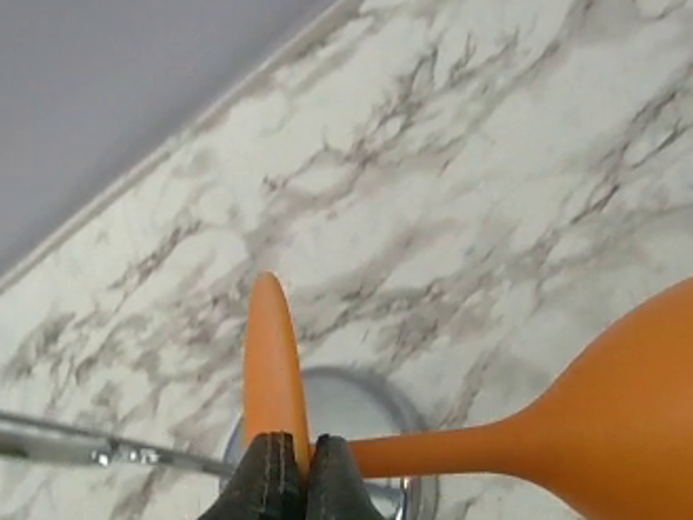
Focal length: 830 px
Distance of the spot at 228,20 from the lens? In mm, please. About 611 millimeters from the camera.
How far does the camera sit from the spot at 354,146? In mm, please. Depth: 562 millimeters.
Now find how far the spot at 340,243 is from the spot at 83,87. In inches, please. Close to 9.2 inches.
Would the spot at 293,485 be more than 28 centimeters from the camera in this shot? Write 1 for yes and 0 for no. 0
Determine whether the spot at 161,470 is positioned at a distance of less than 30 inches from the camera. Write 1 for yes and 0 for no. 1
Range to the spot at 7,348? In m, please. 0.710 meters from the camera.
